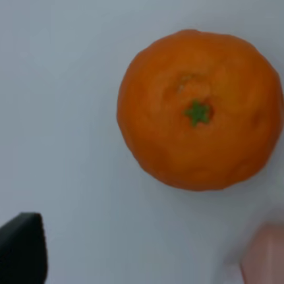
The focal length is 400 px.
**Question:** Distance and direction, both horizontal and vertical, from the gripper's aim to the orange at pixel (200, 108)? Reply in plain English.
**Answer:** Translate 0.003 m to the right and 0.025 m up.

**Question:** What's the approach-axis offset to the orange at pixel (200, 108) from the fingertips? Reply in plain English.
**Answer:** Around 0.038 m forward.

